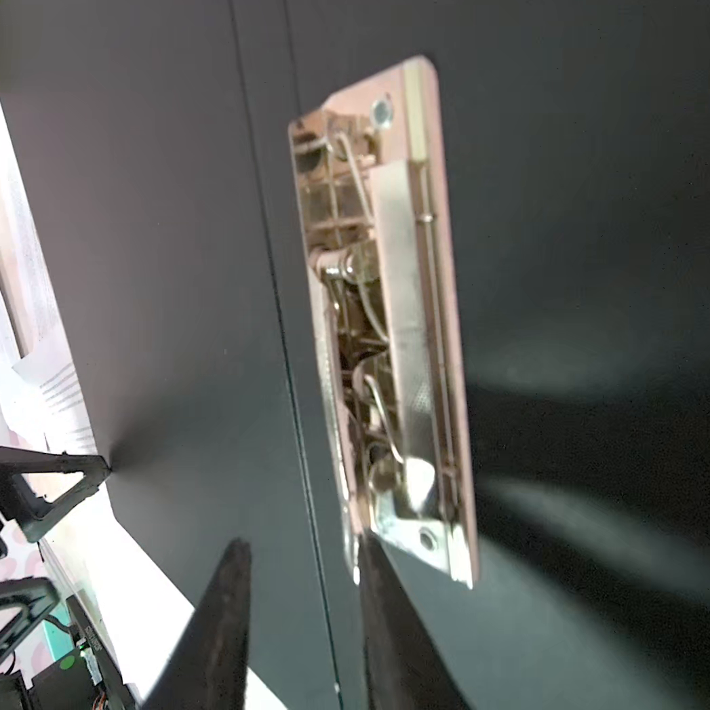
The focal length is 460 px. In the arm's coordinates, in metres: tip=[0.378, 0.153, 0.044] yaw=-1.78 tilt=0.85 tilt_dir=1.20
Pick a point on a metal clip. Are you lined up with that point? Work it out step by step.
Metal clip: at (393, 333)
Spot straight below the gripper: (373, 501)
Error right in the image ≈ 0.003 m
Error up in the image ≈ 0.043 m
Image right, in the arm's axes = (cos(yaw), sin(yaw)) = (cos(-1.78), sin(-1.78)) = (-0.208, -0.978)
Image up, in the arm's axes = (-sin(yaw), cos(yaw)) = (0.978, -0.208)
Move = error right × image right + error up × image up = 0.003 × (-0.208, -0.978) + 0.043 × (0.978, -0.208) = (0.041, -0.012) m
New position = tip + move = (0.378, 0.153) + (0.041, -0.012) = (0.419, 0.141) m
Distance to move = √(0.041² + (-0.012)²) = 0.043 m
Lined up (within 0.02 m)? 0.043 ≥ 0.02, so no
